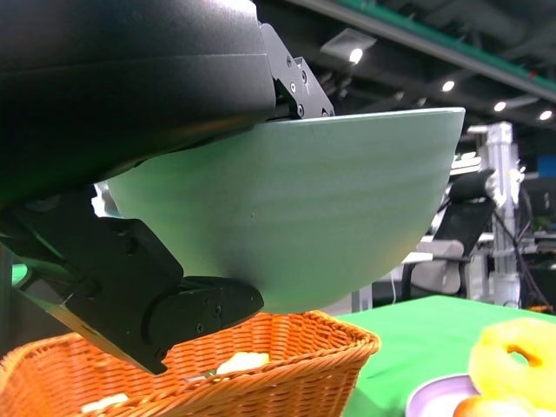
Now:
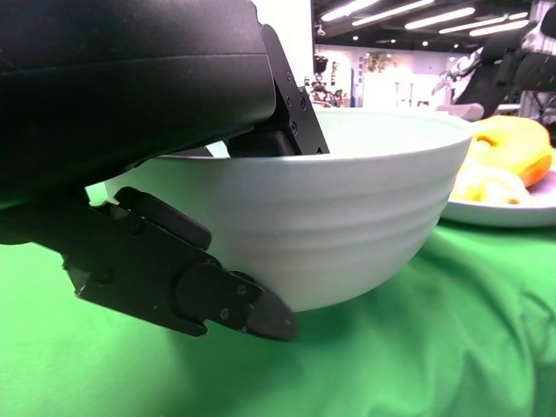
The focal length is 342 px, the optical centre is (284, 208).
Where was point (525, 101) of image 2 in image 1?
[498, 233]
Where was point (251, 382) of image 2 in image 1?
out of view
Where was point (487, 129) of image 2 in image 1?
[517, 336]
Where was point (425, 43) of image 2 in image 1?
hidden
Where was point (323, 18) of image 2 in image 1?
hidden
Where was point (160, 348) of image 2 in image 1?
out of view
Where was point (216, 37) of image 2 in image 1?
moved
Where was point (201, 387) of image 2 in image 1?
out of view
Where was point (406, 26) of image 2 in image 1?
hidden
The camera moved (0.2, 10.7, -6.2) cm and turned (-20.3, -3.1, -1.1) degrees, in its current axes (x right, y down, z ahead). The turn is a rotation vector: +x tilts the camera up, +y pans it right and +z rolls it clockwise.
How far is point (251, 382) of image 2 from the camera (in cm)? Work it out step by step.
In image 1: out of view, so can't triangulate
Depth by eye: about 13.9 cm
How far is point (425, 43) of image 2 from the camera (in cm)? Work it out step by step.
In image 1: hidden, so can't triangulate
Depth by eye: about 481.8 cm
